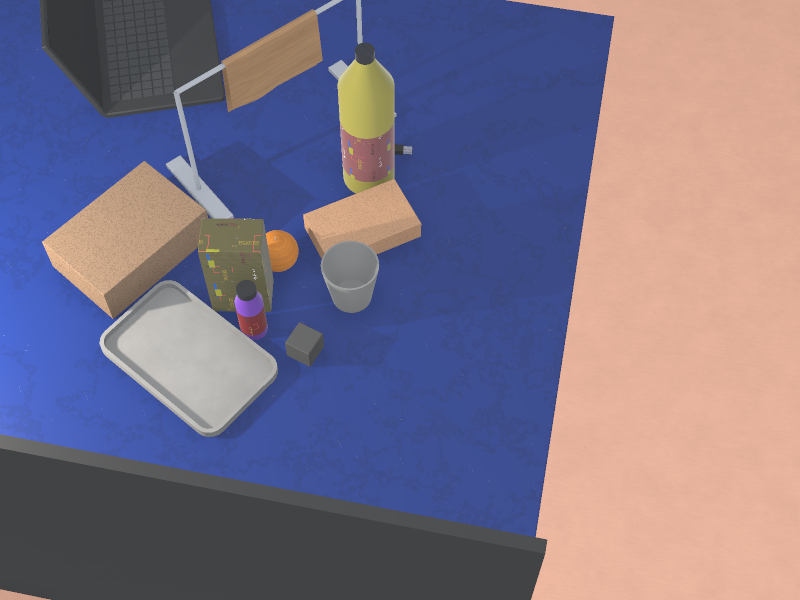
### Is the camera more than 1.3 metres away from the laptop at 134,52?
Yep

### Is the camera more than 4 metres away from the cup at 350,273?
Nope

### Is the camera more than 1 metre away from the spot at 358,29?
Yep

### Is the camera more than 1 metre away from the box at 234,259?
Yep

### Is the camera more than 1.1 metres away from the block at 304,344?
Yep

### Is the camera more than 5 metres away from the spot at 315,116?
Nope

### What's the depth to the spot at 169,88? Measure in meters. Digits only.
2.16

